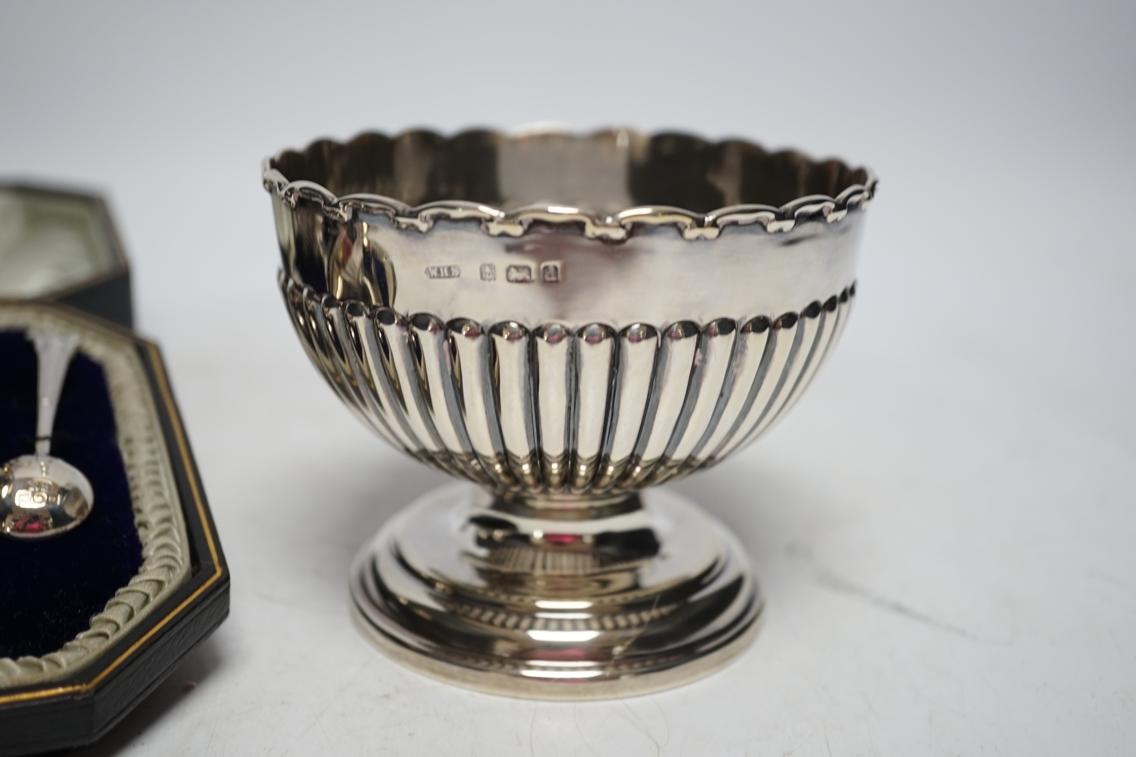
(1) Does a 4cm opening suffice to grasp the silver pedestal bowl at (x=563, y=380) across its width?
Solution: No.
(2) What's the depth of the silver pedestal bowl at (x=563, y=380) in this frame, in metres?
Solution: Around 0.302m.
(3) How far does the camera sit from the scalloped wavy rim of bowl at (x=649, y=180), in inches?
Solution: It's about 15.4in away.
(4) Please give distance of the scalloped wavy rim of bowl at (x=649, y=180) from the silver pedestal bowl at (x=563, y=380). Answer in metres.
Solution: Best guess: 0.100m.
